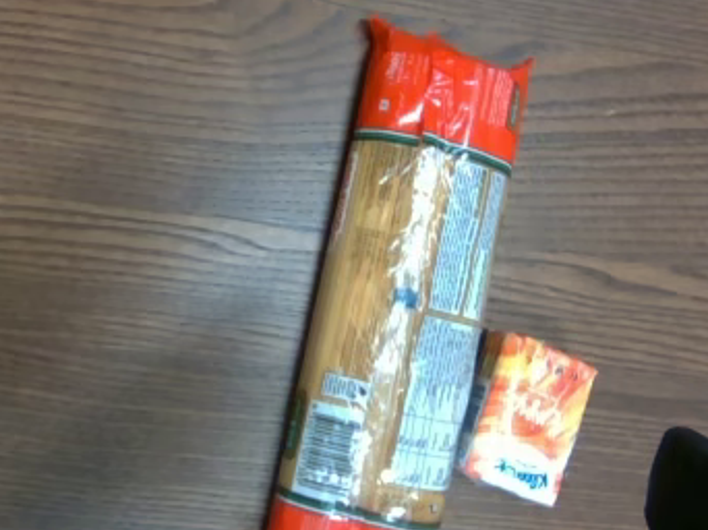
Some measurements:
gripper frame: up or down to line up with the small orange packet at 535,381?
down

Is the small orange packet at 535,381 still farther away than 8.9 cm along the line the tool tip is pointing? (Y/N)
Y

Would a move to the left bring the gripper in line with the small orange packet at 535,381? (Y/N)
N

